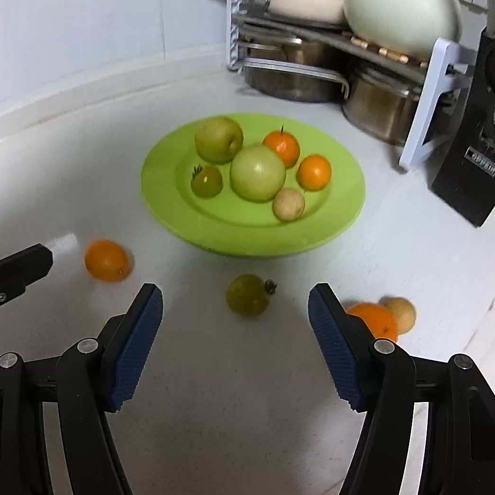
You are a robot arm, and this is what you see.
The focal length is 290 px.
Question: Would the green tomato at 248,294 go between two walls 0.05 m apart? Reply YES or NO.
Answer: YES

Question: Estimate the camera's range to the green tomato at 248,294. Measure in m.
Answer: It's roughly 0.177 m from the lens.

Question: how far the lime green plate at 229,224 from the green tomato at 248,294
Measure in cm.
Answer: Best guess: 7.4 cm.

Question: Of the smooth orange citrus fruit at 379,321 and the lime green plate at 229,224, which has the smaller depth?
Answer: The smooth orange citrus fruit.

